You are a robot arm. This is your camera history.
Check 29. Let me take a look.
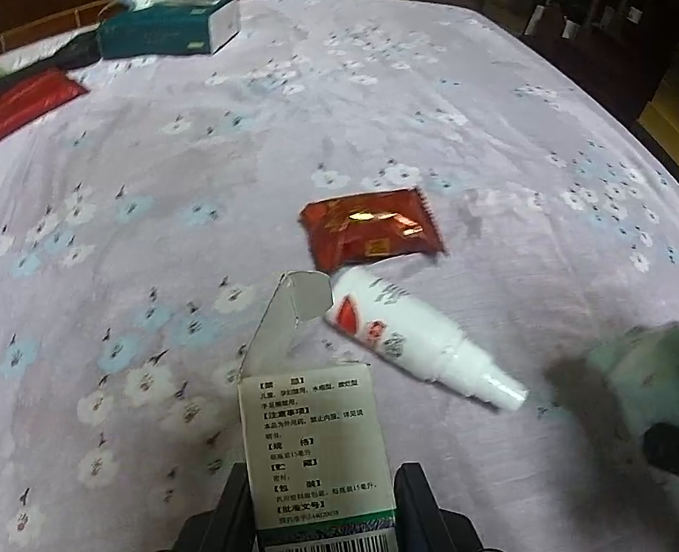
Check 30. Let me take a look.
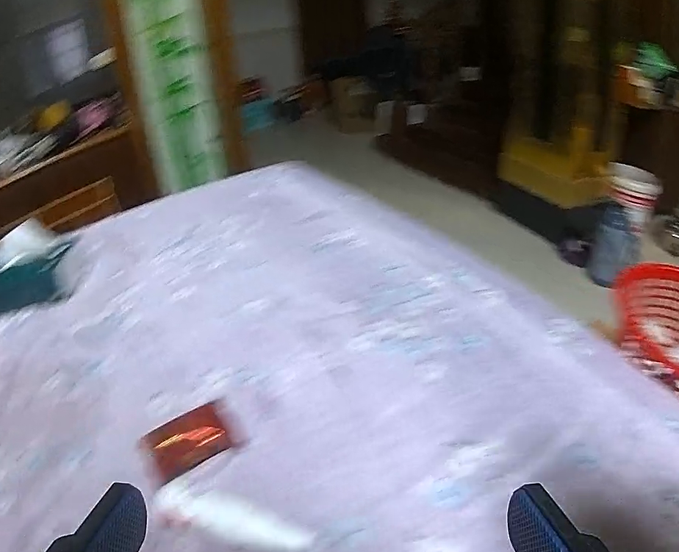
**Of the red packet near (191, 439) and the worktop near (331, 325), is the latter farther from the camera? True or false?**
true

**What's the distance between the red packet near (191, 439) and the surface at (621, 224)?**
about 187.7 centimetres

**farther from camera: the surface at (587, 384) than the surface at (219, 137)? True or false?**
false

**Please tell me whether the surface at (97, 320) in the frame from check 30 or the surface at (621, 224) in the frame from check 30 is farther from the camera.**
the surface at (621, 224) in the frame from check 30

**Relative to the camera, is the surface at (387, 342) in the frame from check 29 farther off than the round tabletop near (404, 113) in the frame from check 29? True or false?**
false

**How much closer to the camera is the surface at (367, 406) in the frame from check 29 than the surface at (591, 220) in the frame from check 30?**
192.9 centimetres

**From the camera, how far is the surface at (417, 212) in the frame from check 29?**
about 24.6 centimetres

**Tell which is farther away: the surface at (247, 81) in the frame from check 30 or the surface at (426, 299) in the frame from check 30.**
the surface at (247, 81) in the frame from check 30

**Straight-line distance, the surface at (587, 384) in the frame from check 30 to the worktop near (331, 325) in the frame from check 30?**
about 23.9 centimetres

